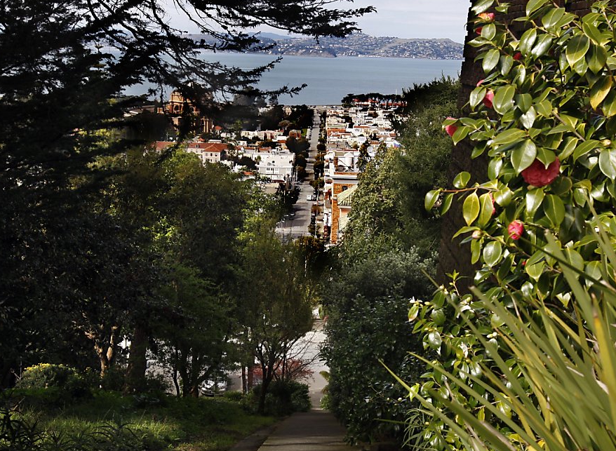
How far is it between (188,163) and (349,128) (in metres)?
29.9

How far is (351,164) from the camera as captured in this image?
1787 inches

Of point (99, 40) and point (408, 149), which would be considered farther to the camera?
point (408, 149)

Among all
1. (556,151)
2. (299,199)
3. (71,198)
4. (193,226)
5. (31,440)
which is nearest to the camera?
(556,151)

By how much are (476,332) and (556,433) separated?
0.29 m

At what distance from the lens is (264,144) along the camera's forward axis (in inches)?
532

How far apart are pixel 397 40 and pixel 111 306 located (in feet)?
38.9

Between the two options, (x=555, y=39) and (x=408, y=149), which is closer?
(x=555, y=39)

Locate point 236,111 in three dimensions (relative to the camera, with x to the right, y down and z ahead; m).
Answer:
(-0.66, -1.05, 6.17)

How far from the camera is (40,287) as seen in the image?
700cm

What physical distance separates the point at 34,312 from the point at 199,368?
11479 mm

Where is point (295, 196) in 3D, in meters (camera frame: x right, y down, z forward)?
(-0.77, -1.85, 42.08)

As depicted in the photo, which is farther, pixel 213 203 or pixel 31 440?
pixel 213 203

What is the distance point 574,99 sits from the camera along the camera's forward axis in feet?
7.38

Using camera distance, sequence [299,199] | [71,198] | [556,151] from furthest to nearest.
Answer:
[299,199] > [71,198] > [556,151]

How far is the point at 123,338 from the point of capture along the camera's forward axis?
1569cm

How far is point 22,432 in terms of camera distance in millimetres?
5658

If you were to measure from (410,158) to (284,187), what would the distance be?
72.4 feet

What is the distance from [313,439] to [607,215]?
446 inches

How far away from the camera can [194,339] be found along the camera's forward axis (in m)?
16.4

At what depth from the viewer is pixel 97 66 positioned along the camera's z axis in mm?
6302

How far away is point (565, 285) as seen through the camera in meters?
2.05

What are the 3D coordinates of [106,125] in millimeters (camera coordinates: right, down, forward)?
(-2062, -1026, 6842)
